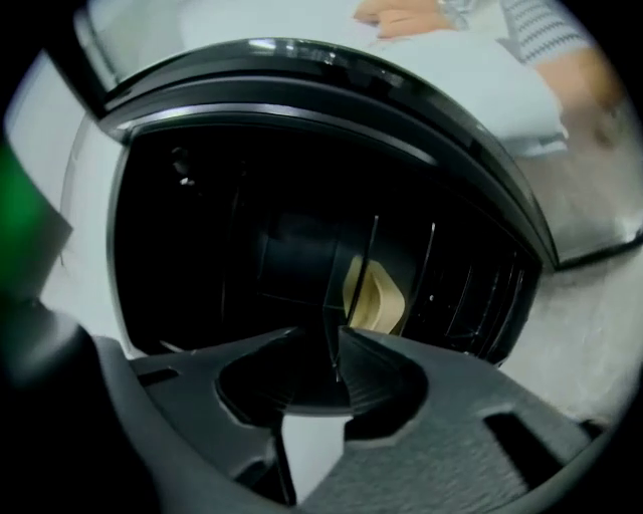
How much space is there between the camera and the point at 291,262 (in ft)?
1.37

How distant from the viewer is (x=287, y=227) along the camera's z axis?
400 mm

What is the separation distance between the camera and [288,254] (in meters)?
0.41

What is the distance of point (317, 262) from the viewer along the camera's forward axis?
41.9 centimetres

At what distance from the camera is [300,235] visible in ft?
1.32

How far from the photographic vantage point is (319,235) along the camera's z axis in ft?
1.33

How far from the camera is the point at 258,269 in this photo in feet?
1.37

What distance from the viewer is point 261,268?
0.42 metres

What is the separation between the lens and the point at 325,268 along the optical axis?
423mm

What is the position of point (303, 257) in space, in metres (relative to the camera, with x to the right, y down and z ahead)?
(-0.055, 0.005, 0.416)
